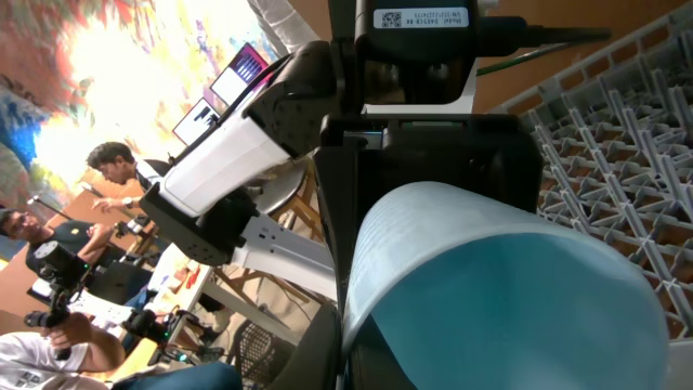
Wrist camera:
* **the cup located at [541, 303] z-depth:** 11.5 centimetres
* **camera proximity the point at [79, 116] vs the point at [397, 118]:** the point at [397, 118]
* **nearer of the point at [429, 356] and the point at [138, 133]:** the point at [429, 356]
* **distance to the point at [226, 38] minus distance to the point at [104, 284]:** 57.3 centimetres
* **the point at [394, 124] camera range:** 17.3 centimetres
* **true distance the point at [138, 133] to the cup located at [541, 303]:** 326.9 centimetres
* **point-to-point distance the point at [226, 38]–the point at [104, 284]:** 173.2 centimetres
